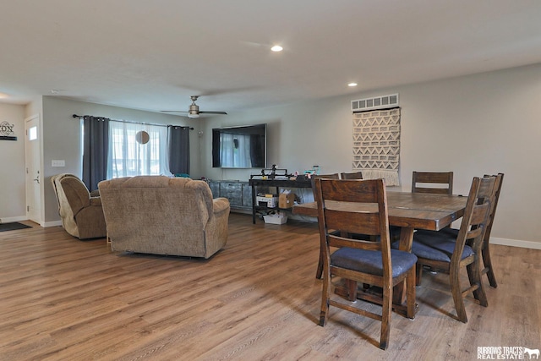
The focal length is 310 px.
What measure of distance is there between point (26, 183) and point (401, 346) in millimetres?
7239

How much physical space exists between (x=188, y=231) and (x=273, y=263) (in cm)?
98

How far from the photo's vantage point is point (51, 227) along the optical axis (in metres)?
5.43

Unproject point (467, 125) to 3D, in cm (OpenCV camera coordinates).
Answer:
(269, -75, 430)

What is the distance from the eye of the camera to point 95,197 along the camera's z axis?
15.6ft

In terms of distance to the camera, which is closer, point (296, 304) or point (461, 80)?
point (296, 304)

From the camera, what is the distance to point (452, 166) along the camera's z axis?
14.5 feet

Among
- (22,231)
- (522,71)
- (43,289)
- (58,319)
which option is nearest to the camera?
(58,319)

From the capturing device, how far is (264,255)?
12.0ft

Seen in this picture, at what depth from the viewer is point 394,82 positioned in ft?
15.1

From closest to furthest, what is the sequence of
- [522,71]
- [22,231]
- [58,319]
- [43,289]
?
[58,319] → [43,289] → [522,71] → [22,231]

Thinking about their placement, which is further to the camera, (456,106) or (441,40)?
(456,106)

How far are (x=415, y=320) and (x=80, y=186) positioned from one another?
14.5 feet

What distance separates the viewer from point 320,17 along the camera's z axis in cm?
256

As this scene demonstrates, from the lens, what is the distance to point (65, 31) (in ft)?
9.21

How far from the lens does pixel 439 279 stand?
2.88 metres

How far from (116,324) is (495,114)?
4801mm

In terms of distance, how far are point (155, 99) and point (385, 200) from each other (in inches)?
199

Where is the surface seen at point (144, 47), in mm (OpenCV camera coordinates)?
(-1281, -1354, 3211)

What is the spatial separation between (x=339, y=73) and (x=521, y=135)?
241 cm

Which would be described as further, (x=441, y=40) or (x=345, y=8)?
(x=441, y=40)

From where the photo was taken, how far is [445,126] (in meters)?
4.46

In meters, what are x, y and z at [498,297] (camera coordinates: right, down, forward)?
(1.78, 0.91, 2.46)
